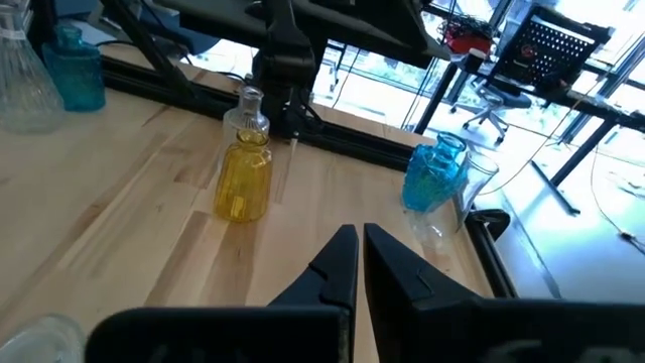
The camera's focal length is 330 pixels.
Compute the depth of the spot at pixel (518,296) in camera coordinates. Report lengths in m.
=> 0.426 metres
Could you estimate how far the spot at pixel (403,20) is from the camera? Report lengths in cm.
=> 33.0 centimetres
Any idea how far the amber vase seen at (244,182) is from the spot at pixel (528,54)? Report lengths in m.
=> 2.164 metres
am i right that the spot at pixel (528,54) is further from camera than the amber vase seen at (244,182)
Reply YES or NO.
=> YES
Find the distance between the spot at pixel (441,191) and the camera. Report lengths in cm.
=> 48.8 centimetres
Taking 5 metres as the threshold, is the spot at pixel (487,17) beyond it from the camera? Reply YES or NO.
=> NO
